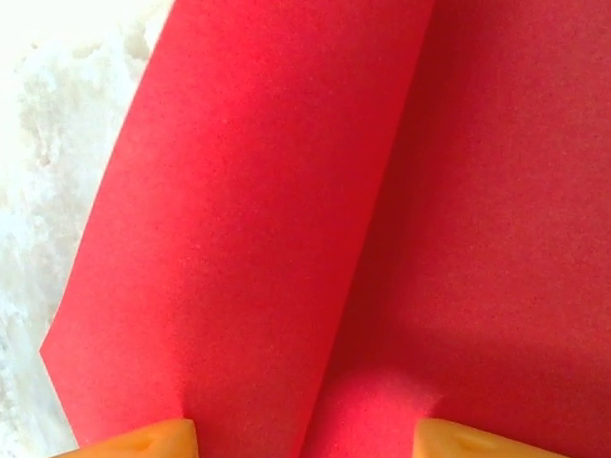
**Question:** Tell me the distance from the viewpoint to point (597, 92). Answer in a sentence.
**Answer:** Its depth is about 6.6 centimetres.

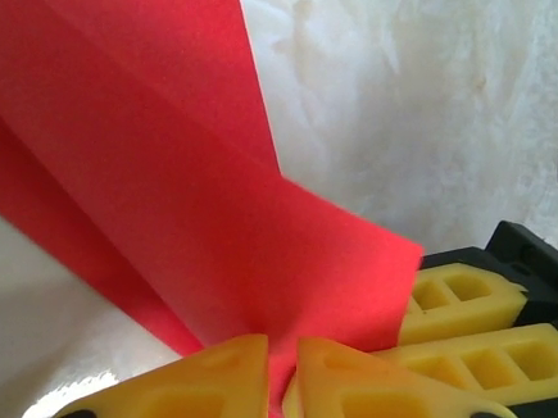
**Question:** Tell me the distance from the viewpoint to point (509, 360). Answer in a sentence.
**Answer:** Its depth is about 9.9 centimetres.

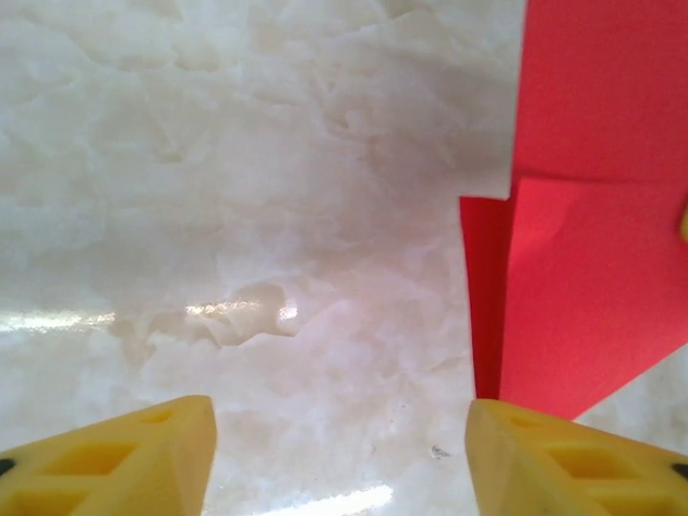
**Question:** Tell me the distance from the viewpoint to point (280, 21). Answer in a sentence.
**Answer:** Its depth is about 21.4 centimetres.

